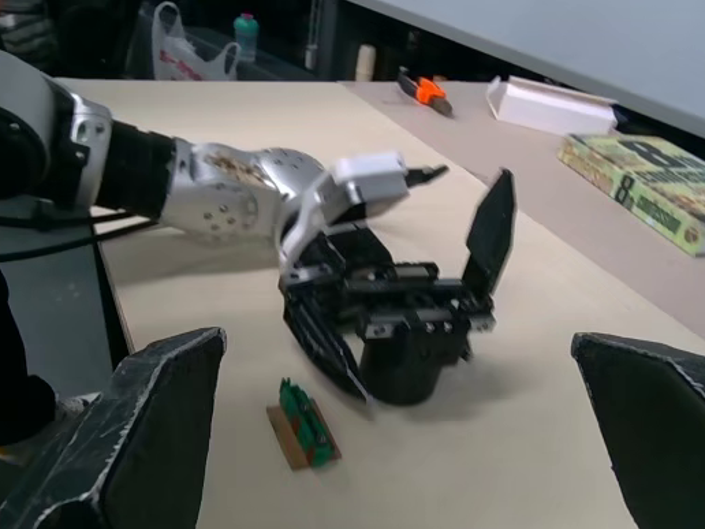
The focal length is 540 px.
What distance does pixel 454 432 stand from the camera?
28.0 centimetres

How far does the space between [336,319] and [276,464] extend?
86 mm

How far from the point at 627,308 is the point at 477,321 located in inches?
8.29

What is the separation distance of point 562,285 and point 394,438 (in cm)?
22.7

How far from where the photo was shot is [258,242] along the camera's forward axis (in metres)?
0.413

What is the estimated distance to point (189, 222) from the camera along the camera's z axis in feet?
1.179

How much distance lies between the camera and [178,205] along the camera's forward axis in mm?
349

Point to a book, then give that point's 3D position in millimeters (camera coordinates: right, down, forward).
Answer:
(682, 194), at (355, -75, 567)

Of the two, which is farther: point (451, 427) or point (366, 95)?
point (366, 95)

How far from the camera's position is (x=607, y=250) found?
0.498m

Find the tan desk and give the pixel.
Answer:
[547,468]

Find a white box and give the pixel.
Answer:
(552, 103)

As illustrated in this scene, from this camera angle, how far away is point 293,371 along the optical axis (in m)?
0.302

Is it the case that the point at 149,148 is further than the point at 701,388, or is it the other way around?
the point at 149,148

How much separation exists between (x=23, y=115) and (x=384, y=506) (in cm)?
25.9

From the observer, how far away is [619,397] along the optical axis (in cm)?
8.6

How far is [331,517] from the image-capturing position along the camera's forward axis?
0.231 m

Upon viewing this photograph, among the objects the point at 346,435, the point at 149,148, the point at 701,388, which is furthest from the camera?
the point at 149,148

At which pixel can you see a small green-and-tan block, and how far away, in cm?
(301, 425), 26.2 cm

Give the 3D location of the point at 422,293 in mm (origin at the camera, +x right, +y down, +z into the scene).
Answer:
(36, 15, 275)

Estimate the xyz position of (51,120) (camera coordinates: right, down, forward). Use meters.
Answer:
(-0.162, -0.077, 0.298)
